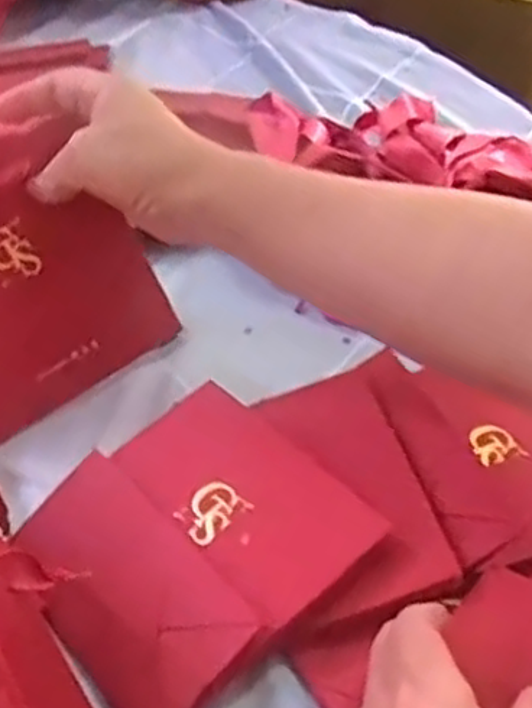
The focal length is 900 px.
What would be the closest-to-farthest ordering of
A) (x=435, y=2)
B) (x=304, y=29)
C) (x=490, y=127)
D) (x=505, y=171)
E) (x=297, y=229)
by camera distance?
(x=297, y=229) < (x=505, y=171) < (x=490, y=127) < (x=304, y=29) < (x=435, y=2)

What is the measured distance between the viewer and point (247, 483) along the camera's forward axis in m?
0.424

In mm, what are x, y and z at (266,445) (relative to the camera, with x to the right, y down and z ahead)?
(0, 45, 438)

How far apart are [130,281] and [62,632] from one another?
21.9cm

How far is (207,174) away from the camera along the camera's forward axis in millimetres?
423

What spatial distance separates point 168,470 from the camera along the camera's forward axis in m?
0.437

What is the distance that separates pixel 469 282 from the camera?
1.252 feet

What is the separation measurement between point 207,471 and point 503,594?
148 millimetres

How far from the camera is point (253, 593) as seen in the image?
377 millimetres

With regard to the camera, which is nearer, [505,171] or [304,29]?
[505,171]

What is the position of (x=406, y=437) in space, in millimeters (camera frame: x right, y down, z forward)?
(70, 42, 447)

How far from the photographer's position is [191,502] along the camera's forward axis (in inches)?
16.67

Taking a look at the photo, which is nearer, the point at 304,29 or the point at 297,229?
the point at 297,229

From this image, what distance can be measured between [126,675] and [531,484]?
0.212 meters

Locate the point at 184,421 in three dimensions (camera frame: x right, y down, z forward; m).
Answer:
(-0.042, 0.035, 0.462)

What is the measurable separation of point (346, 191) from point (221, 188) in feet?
0.188

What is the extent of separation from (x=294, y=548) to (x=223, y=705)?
0.073 metres

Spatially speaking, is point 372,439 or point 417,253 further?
point 372,439

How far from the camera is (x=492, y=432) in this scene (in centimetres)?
47.1

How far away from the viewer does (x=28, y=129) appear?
19.41 inches

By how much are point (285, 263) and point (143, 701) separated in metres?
0.209

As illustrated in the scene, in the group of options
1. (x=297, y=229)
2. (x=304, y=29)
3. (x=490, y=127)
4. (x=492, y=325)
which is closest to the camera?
(x=492, y=325)

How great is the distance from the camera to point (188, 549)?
1.298ft
